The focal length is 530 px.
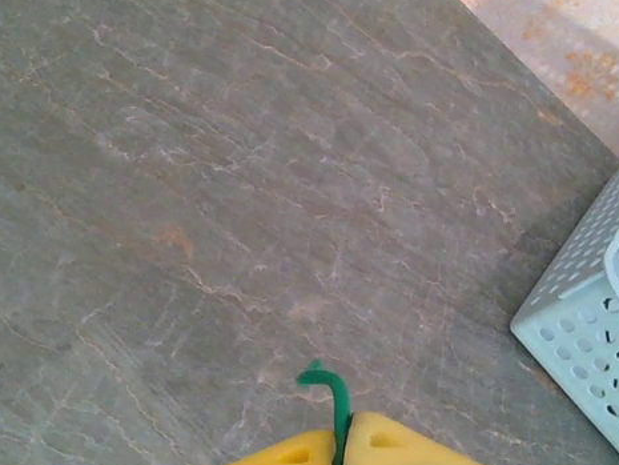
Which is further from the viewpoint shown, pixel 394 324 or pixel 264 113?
pixel 264 113

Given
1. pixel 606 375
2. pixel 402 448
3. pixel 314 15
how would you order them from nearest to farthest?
pixel 402 448
pixel 606 375
pixel 314 15

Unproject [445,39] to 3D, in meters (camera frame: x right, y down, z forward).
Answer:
(0.126, -0.178, 0.483)

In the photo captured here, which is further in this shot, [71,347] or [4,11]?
[4,11]

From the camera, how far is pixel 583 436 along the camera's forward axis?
0.306m

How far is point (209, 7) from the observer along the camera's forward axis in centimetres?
36.2

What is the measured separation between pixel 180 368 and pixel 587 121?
480mm

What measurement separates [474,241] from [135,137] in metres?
0.225

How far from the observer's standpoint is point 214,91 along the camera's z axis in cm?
32.4

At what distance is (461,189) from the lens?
378 mm

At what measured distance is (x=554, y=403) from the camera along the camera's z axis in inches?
12.20

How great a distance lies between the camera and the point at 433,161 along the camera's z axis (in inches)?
14.99

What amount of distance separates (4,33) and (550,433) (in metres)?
0.373

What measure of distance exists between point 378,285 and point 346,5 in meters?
0.259

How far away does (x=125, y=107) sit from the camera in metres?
0.290

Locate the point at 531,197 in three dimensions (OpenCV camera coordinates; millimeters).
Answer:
(178, -28, 412)

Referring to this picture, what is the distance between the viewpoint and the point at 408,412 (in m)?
0.264

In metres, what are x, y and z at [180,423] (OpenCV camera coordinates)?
(-0.054, 0.079, 0.217)

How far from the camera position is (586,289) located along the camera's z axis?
0.888 ft

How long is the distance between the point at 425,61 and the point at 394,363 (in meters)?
0.280

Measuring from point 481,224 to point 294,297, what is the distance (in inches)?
6.55

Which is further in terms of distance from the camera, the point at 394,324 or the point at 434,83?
the point at 434,83

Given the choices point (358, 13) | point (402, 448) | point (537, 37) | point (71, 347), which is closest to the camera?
point (402, 448)
